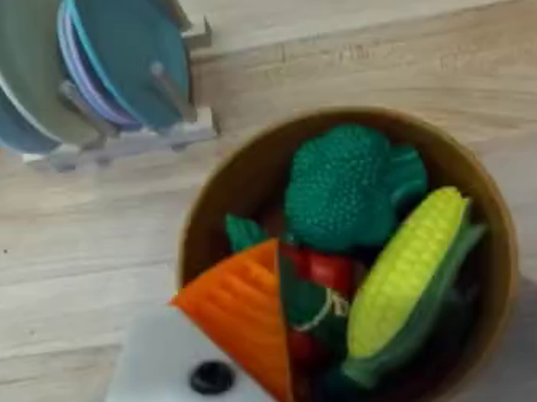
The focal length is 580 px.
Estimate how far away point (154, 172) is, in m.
0.373
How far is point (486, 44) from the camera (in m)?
0.360
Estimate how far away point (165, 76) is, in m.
0.312
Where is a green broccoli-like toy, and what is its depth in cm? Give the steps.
Location: (359, 176)
Endpoints: (328, 250), (377, 132)
Apparent span = sqrt((377 - 328)^2 + (250 - 132)^2) = 128 px
Real span ≈ 5.3 cm
Distance from the camera = focal length * real span / apparent span = 580 * 5.3 / 128 = 24.0 cm
